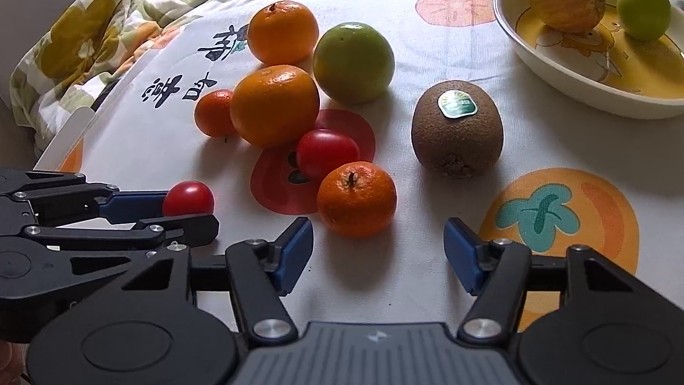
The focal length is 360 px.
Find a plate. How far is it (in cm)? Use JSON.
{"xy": [622, 75], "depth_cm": 21.7}
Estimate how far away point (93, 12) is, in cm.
73.4
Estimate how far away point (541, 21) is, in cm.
27.4
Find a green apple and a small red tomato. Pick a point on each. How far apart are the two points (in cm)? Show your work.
Green apple: at (353, 60), depth ≈ 22.0 cm
Small red tomato: at (321, 151), depth ≈ 19.2 cm
Difference in the image plane ≈ 5.8 cm
Depth difference = 22.0 - 19.2 = 2.8 cm
Straight-line distance = √(difference in the image plane² + depth difference²) = √(5.8² + 2.8²) = 6.4 cm
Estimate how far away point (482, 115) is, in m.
0.174
